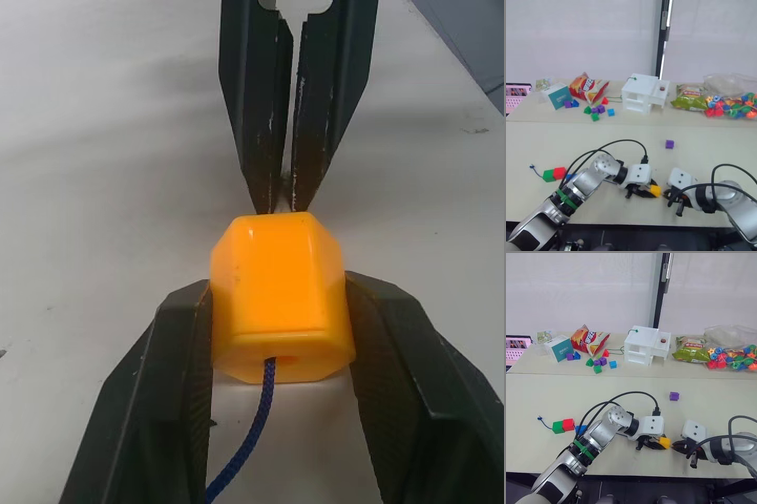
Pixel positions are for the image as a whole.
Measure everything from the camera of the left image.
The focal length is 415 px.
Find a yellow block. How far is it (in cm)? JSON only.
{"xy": [278, 296], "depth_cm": 8.2}
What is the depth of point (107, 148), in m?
0.142
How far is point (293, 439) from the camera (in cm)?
8.9
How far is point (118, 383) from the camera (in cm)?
6.5
